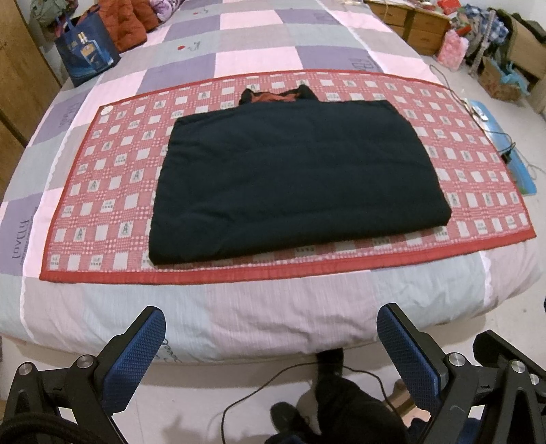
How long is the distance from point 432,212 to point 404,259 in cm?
11.3

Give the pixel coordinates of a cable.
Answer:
(273, 378)

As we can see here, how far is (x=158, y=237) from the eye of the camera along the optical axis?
34.5cm

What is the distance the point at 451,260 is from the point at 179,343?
1.755ft

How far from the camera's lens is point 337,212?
351mm

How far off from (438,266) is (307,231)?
0.272 m

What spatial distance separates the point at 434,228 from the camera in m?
0.346

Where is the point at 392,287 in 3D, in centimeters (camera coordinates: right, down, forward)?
(21.1, 10.2, 32.0)

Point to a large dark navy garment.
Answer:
(293, 178)

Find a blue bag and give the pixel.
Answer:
[87, 57]

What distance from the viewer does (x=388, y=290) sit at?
320mm

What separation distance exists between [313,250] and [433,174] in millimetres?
319

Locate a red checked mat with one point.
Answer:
(102, 191)

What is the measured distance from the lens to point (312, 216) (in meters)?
0.351

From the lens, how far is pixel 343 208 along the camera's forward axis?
13.88 inches

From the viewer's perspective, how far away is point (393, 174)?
1.208 ft

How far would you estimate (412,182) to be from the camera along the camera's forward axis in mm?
358

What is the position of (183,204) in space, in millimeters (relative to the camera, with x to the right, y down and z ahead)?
(-154, -42, 366)
